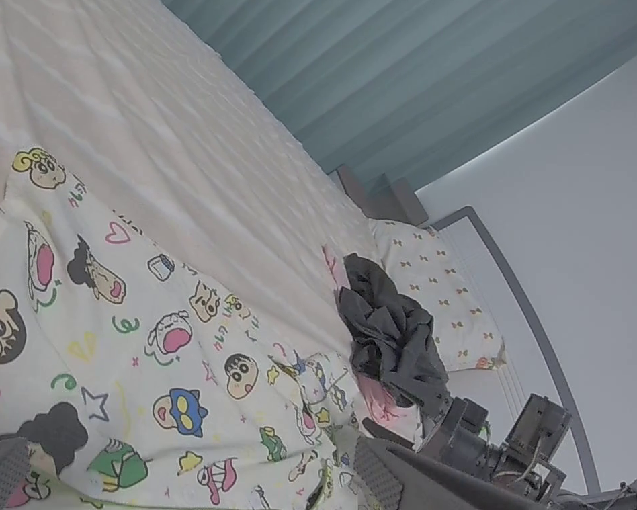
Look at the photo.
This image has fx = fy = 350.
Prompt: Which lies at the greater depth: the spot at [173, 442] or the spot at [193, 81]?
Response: spot at [193, 81]

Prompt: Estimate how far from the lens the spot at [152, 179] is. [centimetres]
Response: 36.8

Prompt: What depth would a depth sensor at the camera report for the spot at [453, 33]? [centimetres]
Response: 138.4

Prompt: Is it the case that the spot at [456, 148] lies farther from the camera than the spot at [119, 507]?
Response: yep

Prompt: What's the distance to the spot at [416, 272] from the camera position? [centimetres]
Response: 137.5

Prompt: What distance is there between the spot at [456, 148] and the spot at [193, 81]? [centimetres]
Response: 152.0

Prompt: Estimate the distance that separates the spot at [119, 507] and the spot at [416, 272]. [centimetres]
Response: 131.2

